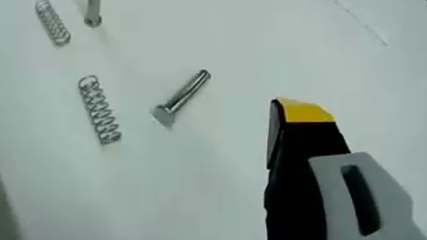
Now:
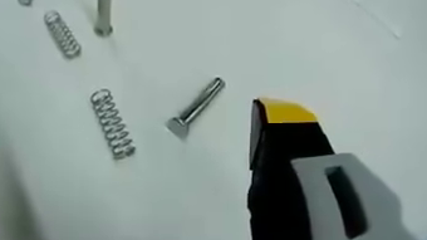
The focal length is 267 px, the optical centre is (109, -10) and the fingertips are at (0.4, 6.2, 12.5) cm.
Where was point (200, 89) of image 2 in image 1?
[187, 79]
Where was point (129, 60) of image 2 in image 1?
[118, 50]
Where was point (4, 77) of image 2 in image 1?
out of view
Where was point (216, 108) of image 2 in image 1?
[202, 98]
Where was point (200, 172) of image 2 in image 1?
[185, 161]
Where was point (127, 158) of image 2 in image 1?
[113, 144]
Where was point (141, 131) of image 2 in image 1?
[127, 118]
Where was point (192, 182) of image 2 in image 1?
[178, 170]
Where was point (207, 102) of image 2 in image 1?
[193, 92]
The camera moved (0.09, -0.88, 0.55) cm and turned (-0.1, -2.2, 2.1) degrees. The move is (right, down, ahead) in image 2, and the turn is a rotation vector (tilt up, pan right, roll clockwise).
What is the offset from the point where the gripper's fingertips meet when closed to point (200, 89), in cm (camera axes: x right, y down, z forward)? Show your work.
Same point in image 1: (187, 79)
Lens distortion: too large to triangulate
Estimated depth ≈ 19.6 cm
Right of the camera ≈ 7.4 cm
Down from the camera ≈ 8.0 cm
From the fingertips = (right, down, depth) − fingertips = (7.4, 8.0, 19.6) − (0.4, 6.2, 12.5) = (7.0, 1.8, 7.1) cm
Between the fingers? no
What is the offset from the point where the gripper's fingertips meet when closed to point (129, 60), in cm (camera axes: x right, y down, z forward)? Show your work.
Same point in image 1: (118, 50)
Lens distortion: too large to triangulate
Estimated depth ≈ 22.2 cm
Right of the camera ≈ 1.8 cm
Down from the camera ≈ 6.1 cm
From the fingertips = (right, down, depth) − fingertips = (1.8, 6.1, 22.2) − (0.4, 6.2, 12.5) = (1.4, -0.1, 9.7) cm
Between the fingers? no
